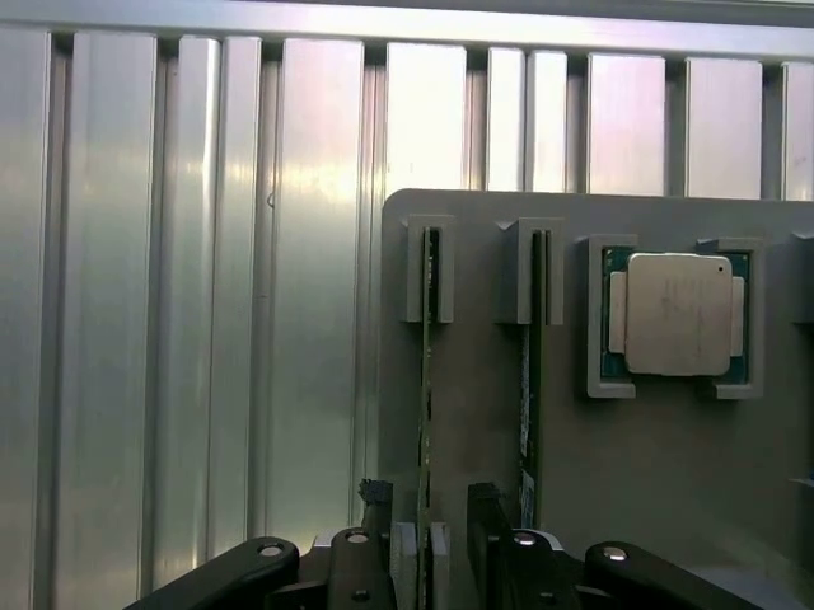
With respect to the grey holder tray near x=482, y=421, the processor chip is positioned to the right in the frame.
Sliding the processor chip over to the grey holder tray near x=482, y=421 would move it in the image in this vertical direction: down.
